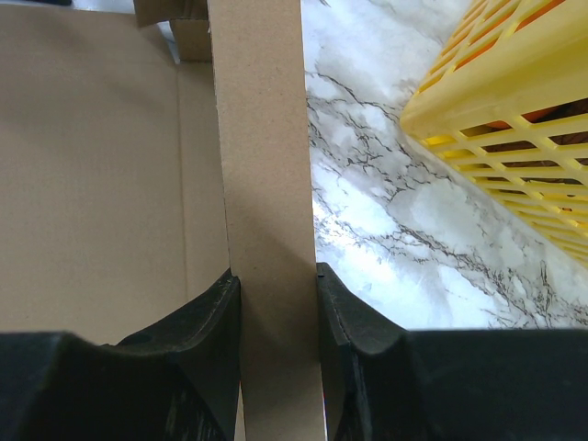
### Looking down the gripper's axis, how far ahead of the tips is the yellow basket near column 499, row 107? (in mm) Answer in JSON.
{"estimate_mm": 44}

### Which way to the yellow basket from the tool tip, left or right? Answer in JSON.
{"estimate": "right"}

